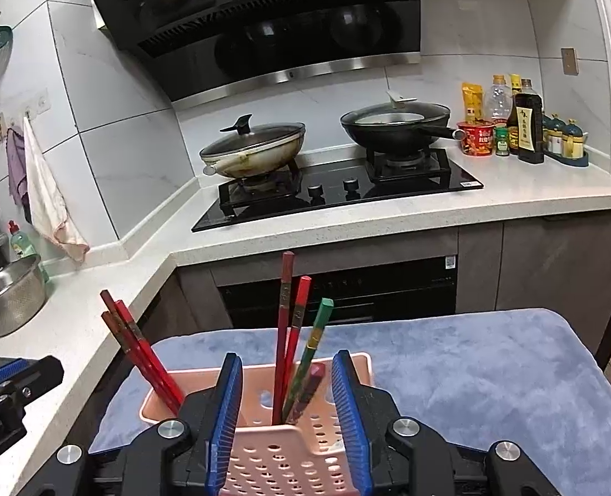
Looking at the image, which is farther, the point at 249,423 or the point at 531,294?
the point at 531,294

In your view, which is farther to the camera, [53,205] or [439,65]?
[439,65]

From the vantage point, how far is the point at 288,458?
0.221m

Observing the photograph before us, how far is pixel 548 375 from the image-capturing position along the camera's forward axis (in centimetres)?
32.1

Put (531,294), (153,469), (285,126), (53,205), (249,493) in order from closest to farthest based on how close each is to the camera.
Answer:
1. (153,469)
2. (249,493)
3. (53,205)
4. (531,294)
5. (285,126)

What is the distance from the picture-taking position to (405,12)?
0.848 m

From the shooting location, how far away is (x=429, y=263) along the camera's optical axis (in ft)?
2.532

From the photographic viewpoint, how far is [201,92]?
3.598 ft

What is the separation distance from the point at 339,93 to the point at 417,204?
0.612m

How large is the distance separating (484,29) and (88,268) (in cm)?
155.5

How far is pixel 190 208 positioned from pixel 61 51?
2.155 feet

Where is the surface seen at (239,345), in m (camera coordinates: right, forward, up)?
(-0.103, 0.515, -0.152)

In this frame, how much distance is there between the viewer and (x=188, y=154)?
126.7 cm

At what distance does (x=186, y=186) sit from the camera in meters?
1.202

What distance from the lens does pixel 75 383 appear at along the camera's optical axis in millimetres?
415

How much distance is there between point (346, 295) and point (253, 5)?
2.766 ft

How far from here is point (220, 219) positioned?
34.79 inches

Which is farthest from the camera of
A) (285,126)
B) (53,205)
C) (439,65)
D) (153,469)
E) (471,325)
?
(439,65)

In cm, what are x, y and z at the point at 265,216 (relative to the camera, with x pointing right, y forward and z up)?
(-9.7, 84.7, 7.8)

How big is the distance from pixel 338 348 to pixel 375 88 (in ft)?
3.237

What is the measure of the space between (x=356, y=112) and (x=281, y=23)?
14.51 inches

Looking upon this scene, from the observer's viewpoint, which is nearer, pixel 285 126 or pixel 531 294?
pixel 531 294

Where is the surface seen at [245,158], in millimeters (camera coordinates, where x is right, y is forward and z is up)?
(-154, 874, 237)
